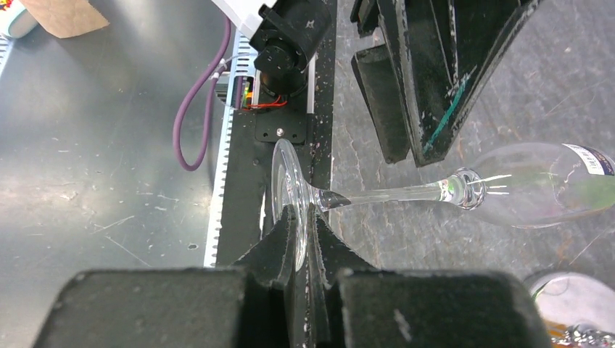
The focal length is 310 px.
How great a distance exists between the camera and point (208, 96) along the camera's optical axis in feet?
1.48

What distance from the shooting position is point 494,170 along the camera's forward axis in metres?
0.18

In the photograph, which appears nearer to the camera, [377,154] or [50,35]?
[377,154]

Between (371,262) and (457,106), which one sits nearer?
(457,106)

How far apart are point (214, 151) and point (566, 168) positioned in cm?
37.4

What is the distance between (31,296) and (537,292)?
1.950 ft

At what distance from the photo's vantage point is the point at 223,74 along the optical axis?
47.2cm

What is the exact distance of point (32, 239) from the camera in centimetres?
38.6

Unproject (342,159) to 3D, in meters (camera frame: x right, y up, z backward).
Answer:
(0.050, 0.022, -0.433)

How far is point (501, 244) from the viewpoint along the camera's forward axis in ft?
1.30

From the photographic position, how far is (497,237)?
401mm

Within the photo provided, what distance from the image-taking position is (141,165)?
0.42m

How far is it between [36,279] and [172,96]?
28.5 cm

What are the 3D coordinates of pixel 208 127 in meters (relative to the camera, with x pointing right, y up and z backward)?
(-0.138, 0.068, -0.442)

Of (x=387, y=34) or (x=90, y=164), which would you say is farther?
(x=90, y=164)

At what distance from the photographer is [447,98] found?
0.14m

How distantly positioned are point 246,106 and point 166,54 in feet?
0.52

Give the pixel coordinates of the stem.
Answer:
(391,195)
